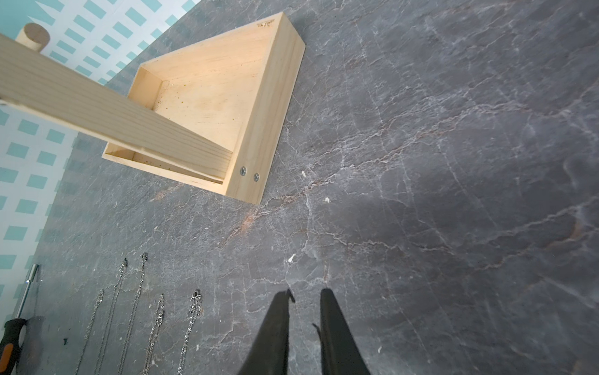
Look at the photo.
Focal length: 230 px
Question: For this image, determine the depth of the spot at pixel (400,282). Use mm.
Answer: About 129 millimeters

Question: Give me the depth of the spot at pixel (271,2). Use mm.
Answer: About 277 millimeters

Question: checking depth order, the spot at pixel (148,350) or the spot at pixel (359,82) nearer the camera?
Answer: The spot at pixel (359,82)

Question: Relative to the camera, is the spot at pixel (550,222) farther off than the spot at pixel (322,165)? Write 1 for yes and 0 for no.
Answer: 0

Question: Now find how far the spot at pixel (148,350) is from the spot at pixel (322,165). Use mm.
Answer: About 239 millimeters

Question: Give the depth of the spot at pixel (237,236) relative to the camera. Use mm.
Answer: About 206 millimeters

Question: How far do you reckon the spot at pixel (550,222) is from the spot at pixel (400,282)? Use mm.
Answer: About 72 millimeters

